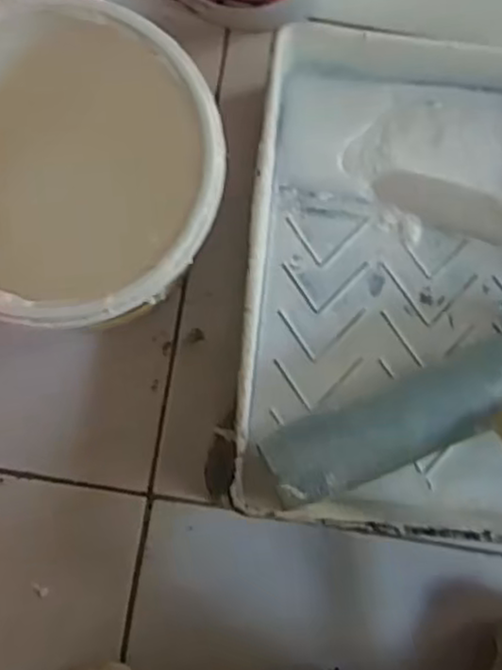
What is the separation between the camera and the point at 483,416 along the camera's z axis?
0.488 meters

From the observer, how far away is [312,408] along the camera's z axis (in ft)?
1.733

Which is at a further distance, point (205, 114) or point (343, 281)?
point (343, 281)

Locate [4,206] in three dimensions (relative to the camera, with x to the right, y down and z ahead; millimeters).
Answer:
(-177, -93, 487)

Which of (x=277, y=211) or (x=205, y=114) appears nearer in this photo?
(x=205, y=114)

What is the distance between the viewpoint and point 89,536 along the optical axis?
0.547 m

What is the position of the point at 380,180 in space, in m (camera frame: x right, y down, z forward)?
(0.102, -0.123, 0.559)

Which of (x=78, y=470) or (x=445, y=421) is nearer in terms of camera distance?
(x=445, y=421)

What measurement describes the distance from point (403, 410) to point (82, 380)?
238 mm

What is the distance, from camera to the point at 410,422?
48.1 cm

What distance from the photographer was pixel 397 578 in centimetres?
58.1

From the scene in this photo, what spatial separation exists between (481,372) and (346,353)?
0.318 ft

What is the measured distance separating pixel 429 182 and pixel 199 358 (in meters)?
0.225

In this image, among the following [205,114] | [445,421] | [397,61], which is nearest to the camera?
[205,114]

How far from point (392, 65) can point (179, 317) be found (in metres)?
0.256

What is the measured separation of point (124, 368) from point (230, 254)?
12.2 cm

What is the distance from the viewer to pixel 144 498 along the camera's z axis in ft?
1.808

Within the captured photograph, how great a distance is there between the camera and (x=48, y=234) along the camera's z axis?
1.678 feet

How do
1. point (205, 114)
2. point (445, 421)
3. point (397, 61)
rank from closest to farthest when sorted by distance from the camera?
1. point (205, 114)
2. point (445, 421)
3. point (397, 61)

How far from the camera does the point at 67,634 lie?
0.538 metres

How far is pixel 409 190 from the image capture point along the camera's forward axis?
0.558 m

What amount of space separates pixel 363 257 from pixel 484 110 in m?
0.157

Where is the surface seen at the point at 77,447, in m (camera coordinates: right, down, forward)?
(-0.134, 0.085, 0.547)
